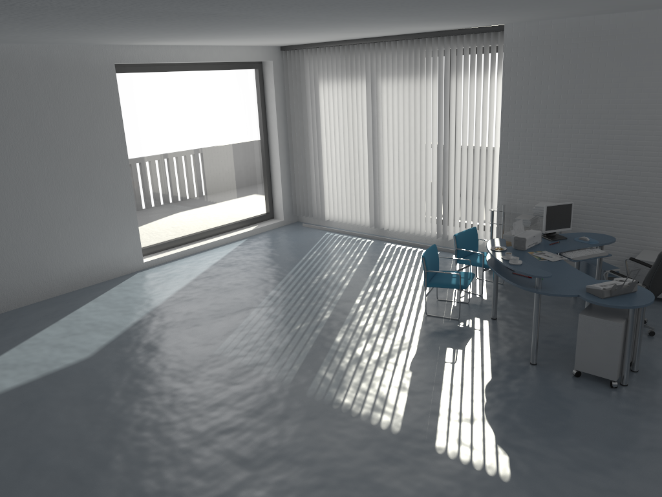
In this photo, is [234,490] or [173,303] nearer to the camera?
[234,490]

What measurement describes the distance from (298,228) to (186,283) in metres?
3.12

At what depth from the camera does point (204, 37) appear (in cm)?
717

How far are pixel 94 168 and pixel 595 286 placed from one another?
21.0ft

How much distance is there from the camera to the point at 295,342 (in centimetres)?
605

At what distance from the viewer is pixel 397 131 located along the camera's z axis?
9.07 metres

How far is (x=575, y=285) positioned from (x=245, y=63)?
692 centimetres

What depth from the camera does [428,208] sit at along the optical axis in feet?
29.5

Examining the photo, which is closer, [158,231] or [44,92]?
[44,92]

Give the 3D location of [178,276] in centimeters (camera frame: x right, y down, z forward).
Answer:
(-220, 41, 826)

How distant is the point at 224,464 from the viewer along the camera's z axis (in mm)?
4166

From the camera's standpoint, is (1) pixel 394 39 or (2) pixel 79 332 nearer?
(2) pixel 79 332

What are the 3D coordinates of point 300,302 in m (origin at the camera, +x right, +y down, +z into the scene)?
(-0.38, 0.67, 7.10)

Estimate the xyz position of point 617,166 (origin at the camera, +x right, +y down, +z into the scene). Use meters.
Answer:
(3.48, -0.99, 6.96)

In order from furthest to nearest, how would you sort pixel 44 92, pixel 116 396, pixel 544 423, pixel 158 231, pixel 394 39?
1. pixel 158 231
2. pixel 394 39
3. pixel 44 92
4. pixel 116 396
5. pixel 544 423

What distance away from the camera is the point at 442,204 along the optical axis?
9.36 metres

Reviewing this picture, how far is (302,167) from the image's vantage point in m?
10.4

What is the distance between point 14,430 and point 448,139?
21.6 ft

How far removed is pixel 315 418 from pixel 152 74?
620 centimetres

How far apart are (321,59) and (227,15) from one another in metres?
4.99

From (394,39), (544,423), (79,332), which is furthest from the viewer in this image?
(394,39)

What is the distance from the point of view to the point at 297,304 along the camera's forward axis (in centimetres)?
705

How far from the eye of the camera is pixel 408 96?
8.79 metres
